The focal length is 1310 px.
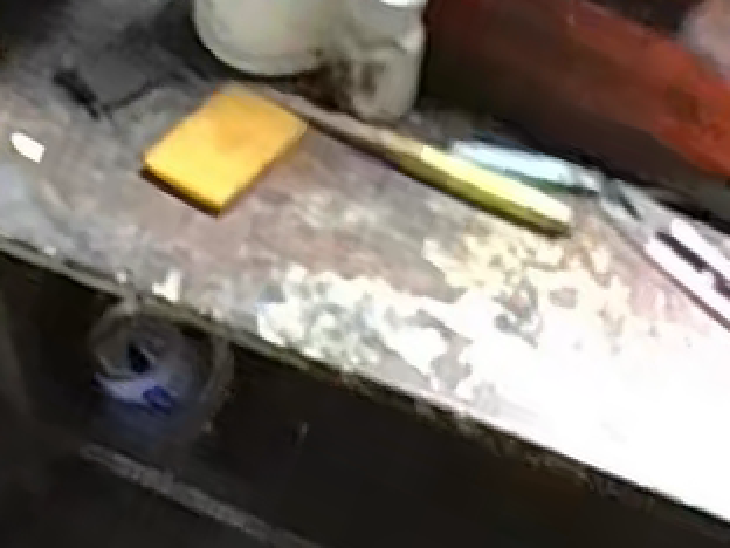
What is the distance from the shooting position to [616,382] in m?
0.584

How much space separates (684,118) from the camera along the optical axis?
23.69 inches

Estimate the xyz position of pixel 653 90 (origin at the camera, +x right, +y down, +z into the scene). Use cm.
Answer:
(12.8, -8.2, 60.3)

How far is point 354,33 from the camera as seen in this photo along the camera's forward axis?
0.645 m

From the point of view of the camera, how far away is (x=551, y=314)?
604mm

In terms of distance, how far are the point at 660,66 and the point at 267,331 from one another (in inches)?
8.29

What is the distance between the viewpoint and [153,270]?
610 millimetres

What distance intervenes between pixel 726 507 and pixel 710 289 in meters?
0.110

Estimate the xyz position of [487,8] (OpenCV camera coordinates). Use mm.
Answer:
(56, -124, 623)

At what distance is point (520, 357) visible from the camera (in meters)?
0.589

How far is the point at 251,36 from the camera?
2.172 feet

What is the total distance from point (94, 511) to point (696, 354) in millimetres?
490

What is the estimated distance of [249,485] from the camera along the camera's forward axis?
99.2 centimetres

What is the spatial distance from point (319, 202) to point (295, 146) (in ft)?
0.118

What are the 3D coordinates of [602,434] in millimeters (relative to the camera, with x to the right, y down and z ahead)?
(100, 69, 567)

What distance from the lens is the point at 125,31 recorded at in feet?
2.285
